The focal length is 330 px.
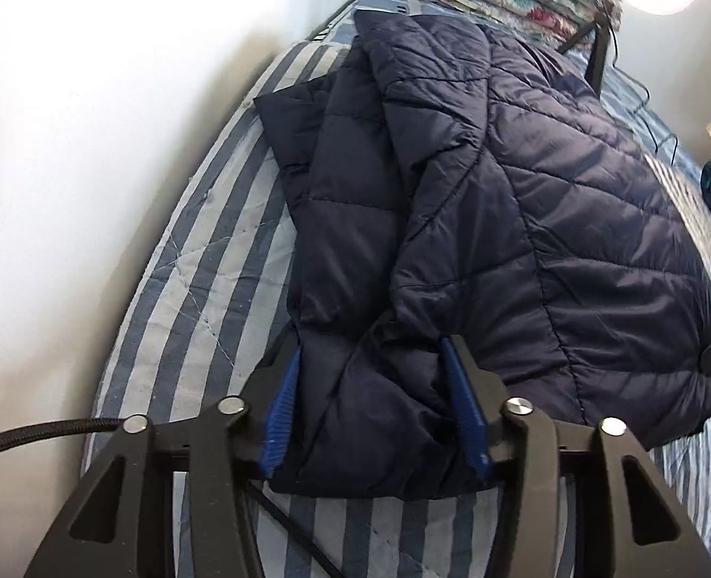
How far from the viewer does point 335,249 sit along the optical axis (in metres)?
0.146

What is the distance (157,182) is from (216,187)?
5.2cm

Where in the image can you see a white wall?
(74, 132)

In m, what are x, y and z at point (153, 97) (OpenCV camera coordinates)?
(-0.123, -0.109, 0.148)

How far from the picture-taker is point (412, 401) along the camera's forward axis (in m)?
0.115

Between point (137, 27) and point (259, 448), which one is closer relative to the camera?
point (259, 448)

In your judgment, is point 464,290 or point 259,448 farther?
point 464,290

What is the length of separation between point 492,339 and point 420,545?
91 millimetres

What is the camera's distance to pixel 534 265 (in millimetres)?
128

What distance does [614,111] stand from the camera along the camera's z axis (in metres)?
0.483

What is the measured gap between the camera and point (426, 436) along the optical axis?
4.22 inches

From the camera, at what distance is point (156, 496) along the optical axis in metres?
0.054

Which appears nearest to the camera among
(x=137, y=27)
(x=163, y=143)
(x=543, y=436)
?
(x=543, y=436)

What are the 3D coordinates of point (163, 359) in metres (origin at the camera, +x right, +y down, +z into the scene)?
(-0.084, 0.032, 0.128)

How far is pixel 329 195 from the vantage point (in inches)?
6.21

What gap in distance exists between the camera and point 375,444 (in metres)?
0.110

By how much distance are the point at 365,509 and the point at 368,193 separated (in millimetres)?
139

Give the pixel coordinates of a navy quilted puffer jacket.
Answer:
(506,174)

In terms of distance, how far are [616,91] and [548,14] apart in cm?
30.4
